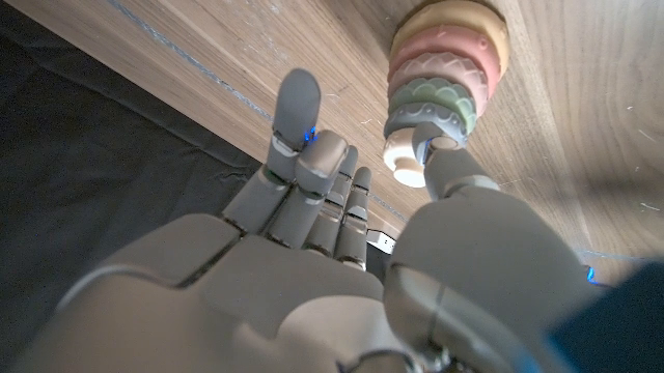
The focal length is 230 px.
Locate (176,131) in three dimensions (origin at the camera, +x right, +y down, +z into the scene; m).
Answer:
(-0.370, -0.137, 0.539)

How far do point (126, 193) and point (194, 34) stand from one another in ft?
1.199

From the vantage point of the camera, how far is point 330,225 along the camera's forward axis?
0.121 m

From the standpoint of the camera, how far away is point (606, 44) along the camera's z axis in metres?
0.154

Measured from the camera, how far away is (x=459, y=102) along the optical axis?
0.152 metres

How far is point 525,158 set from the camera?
27.1 centimetres

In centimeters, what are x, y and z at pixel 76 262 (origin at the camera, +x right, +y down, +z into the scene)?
(-48.0, 11.6, 42.8)

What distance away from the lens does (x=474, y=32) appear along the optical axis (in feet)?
0.508

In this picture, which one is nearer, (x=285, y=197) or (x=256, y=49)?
(x=285, y=197)

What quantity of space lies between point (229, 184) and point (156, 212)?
6.50 inches

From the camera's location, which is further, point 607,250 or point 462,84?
point 607,250

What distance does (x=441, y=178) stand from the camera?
82mm

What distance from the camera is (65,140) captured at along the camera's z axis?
43.3 cm

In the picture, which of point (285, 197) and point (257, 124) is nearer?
point (285, 197)

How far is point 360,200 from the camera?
147 mm

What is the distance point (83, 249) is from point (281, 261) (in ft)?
1.947

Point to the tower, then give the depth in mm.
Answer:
(441, 79), 154 mm

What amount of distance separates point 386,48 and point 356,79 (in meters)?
0.052
